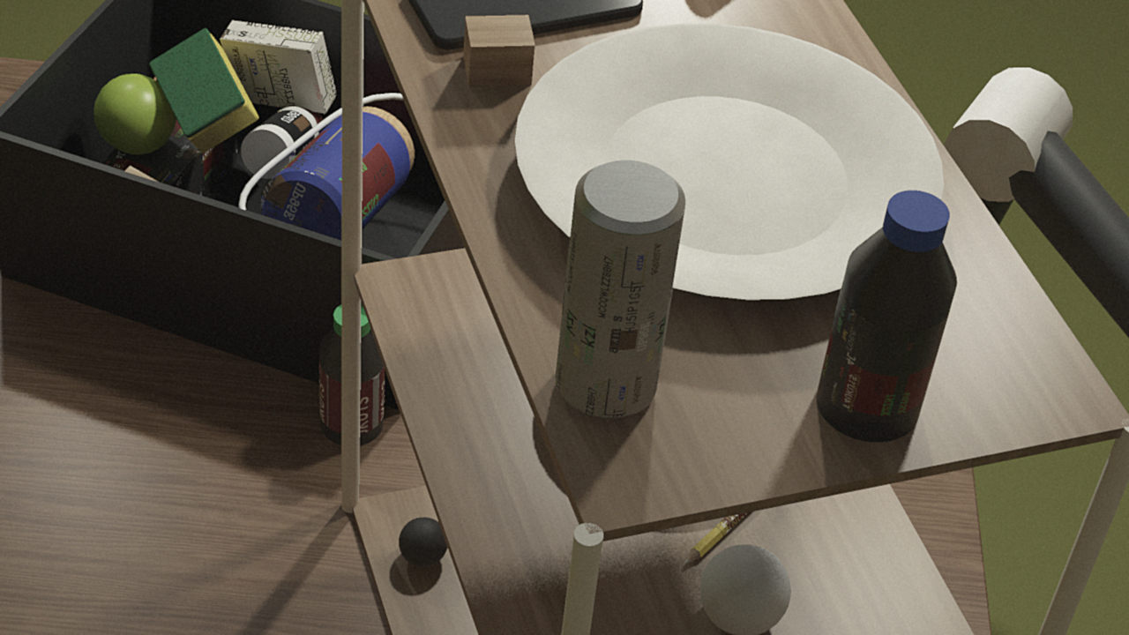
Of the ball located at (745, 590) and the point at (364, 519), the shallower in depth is the ball located at (745, 590).
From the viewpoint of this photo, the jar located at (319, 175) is 1.7 metres away.
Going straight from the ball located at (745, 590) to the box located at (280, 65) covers 0.8 metres.
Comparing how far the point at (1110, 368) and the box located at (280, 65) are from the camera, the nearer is the box located at (280, 65).
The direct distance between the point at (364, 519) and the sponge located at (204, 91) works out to 0.4 metres.
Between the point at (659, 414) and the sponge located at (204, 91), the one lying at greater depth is the sponge located at (204, 91).
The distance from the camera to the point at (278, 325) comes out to 1.7 metres.
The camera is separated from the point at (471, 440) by 1.4 metres.
